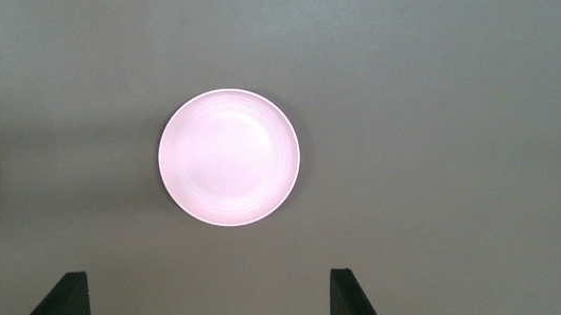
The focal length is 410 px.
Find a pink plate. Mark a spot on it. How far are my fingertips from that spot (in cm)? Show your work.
Where the fingertips would meet: at (209, 278), depth ≈ 16.4 cm
Pink plate: at (228, 147), depth ≈ 58.7 cm
Forward = object depth - fingertip depth = 58.7 - 16.4 = 42.3 cm
Right of the fingertips ≈ -0.1 cm
Down from the fingertips ≈ -3.3 cm
Straight-line distance = sqrt(forward^2 + right^2 + down^2) = sqrt(42.3^2 + (-0.1)^2 + (-3.3)^2) = 42.4 cm
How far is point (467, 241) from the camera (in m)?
0.616
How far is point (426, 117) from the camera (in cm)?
58.7
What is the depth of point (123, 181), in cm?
60.6
